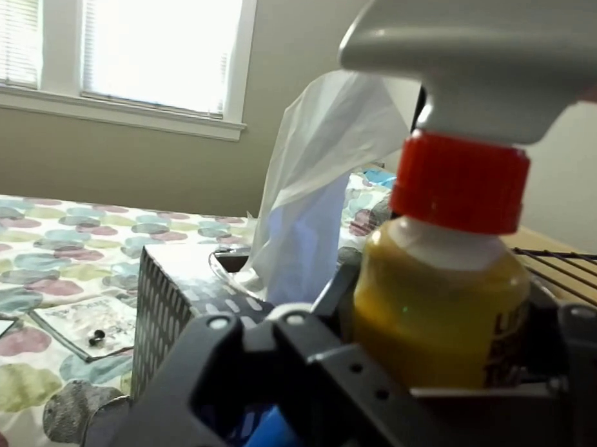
- The red collar: how long? I need it in millimetres. Format: JSON
- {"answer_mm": 32}
- Determine whether the red collar is narrower than 39 mm. Format: JSON
- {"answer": true}
- How far away from the viewer does the red collar sit? I need it in millimetres. Format: JSON
- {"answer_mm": 115}
